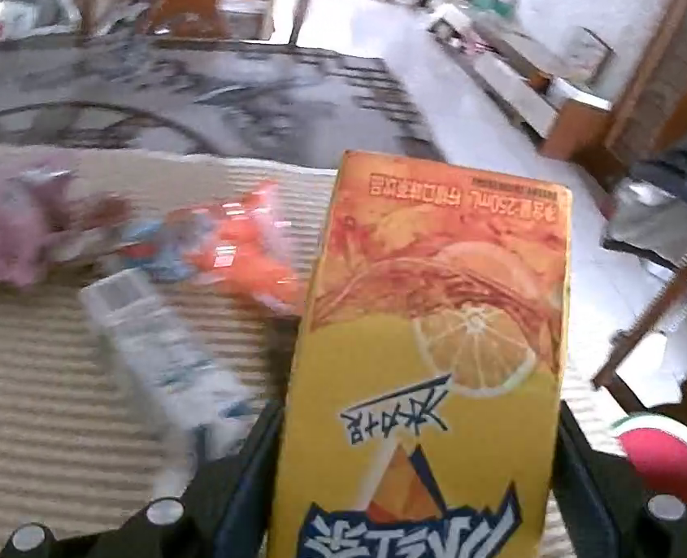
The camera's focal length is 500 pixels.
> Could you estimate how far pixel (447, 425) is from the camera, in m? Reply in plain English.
The range from the camera to pixel (447, 425) is 0.093 metres.
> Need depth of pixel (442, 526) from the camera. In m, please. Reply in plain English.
The range from the camera to pixel (442, 526) is 0.085 metres.
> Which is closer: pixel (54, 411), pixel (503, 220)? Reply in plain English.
Between pixel (54, 411) and pixel (503, 220), the lens is nearest to pixel (503, 220).
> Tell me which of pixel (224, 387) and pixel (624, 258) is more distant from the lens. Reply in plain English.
Depth comparison of pixel (224, 387) and pixel (624, 258): the farther is pixel (624, 258).
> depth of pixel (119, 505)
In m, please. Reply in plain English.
The depth at pixel (119, 505) is 0.226 metres.
